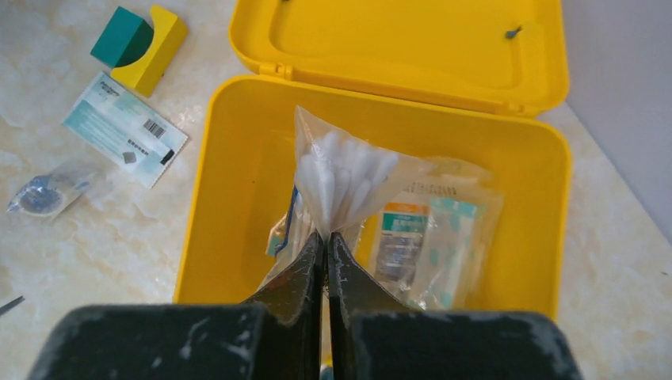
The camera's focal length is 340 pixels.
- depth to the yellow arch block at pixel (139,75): 29.2 cm
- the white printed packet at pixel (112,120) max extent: 10.3 cm
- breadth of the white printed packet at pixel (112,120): 5.8 cm
